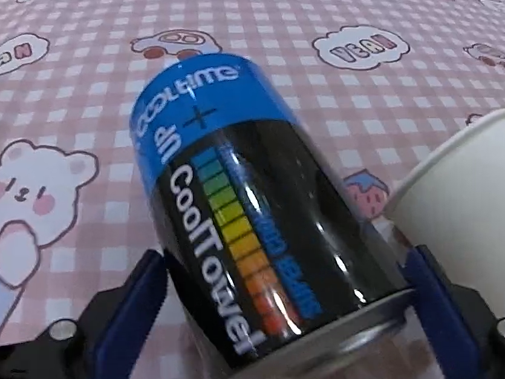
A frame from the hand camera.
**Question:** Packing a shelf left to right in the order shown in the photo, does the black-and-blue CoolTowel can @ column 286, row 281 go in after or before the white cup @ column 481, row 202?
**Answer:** before

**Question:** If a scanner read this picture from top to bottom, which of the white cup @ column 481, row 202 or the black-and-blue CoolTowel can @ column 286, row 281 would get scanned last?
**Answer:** the black-and-blue CoolTowel can

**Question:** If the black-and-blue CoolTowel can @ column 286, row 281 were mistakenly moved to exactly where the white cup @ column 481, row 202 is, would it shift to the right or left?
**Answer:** right

